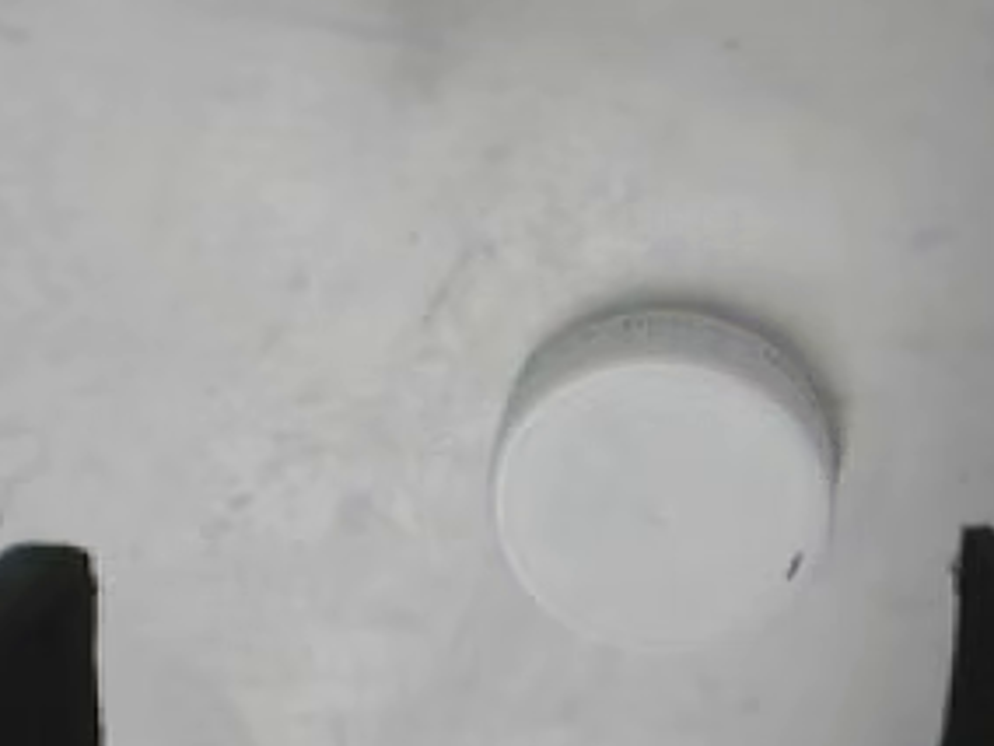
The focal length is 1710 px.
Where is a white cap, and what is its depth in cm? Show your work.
Position in the image: (663, 478)
Opposite edges: (495, 479), (834, 479)
Apparent size = 834 - 495 = 339 px
True size: about 3.8 cm
Depth = focal length * true size / apparent size = 1710 * 3.8 / 339 = 19.2 cm
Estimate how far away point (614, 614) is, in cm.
19.9
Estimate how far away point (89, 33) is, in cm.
18.8
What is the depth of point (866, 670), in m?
0.21
